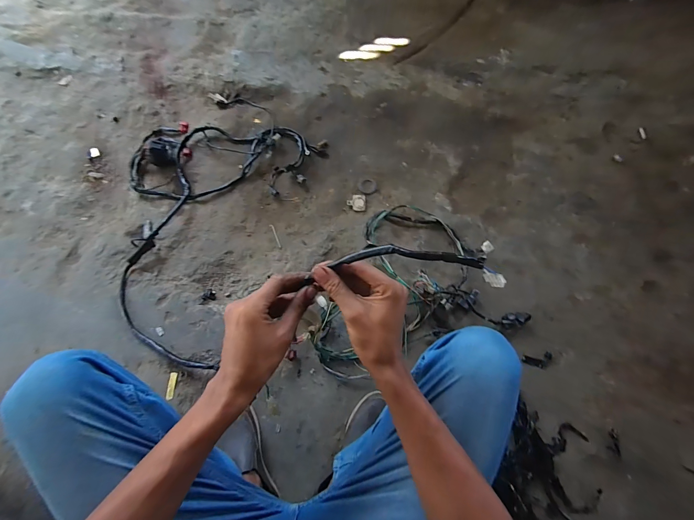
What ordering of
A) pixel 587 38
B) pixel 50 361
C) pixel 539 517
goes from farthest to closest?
pixel 587 38 → pixel 539 517 → pixel 50 361

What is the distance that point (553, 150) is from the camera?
984 millimetres

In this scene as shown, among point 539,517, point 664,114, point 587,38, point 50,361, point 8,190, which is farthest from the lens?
point 587,38

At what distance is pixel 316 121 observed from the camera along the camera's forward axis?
0.99m

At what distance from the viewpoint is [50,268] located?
81.6 cm

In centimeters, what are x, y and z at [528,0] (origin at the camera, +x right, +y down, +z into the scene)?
(69.4, -99.3, 118.8)

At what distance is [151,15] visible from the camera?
109.4cm

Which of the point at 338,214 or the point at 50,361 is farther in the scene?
the point at 338,214

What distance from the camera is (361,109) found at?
1.00 metres

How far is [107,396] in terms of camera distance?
1.281 ft

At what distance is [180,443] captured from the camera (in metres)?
0.33

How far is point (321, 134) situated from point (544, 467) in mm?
1037

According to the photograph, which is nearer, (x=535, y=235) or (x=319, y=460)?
(x=319, y=460)

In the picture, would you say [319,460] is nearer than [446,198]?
Yes

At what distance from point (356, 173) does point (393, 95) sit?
32.4 cm

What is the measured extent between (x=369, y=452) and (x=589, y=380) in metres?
0.65

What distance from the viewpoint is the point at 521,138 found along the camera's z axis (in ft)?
3.37

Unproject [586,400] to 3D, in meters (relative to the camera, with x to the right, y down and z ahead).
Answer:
(0.579, 0.339, 0.750)

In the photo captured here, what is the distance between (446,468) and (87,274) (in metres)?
0.94

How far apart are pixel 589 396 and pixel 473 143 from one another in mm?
760

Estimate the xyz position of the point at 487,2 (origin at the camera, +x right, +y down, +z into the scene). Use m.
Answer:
(0.514, -0.941, 1.133)

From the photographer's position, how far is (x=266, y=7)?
113.4cm

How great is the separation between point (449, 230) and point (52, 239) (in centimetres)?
108.0
